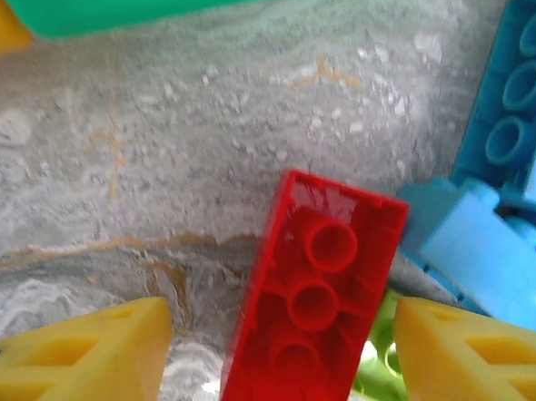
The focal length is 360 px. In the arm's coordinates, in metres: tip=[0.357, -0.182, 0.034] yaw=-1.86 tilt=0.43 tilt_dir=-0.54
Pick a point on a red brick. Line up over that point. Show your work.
Red brick: pixel (313, 302)
Where the gripper would land: (282, 317)
Error right in the image: about 0.008 m
Error up in the image: about 0.004 m
Image right, in the arm's axes = (cos(yaw), sin(yaw)) = (cos(-1.86), sin(-1.86)) = (-0.285, -0.958)
Image up, in the arm's axes = (-sin(yaw), cos(yaw)) = (0.958, -0.285)
Move = error right * image right + error up * image up = 0.008 * (-0.285, -0.958) + 0.004 * (0.958, -0.285) = (0.002, -0.009) m
New position = tip + move = (0.357, -0.182) + (0.002, -0.009) = (0.359, -0.191) m
Distance to move = sqrt(0.002^2 + (-0.009)^2) = 0.009 m
Lined up to begin with (within 0.02 m)? 0.009 < 0.02, so yes
